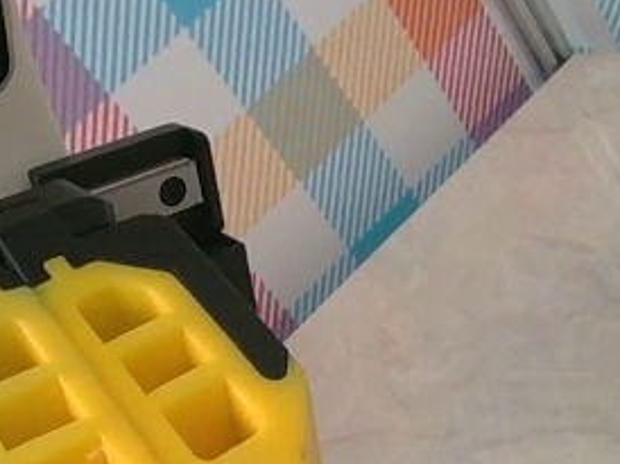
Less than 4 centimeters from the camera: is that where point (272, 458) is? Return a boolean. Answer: False
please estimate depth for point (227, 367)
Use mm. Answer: The distance between the lens and point (227, 367) is 118 millimeters.
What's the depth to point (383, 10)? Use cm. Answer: From the lens, point (383, 10) is about 86.0 centimeters away.
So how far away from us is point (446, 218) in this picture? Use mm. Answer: The range from the camera to point (446, 218) is 788 millimeters.
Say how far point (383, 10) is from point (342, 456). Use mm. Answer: The real-world distance between point (383, 10) and point (342, 456) is approximately 441 millimeters.
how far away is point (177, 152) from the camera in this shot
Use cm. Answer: From where the picture was taken, point (177, 152) is about 17.7 centimeters away.
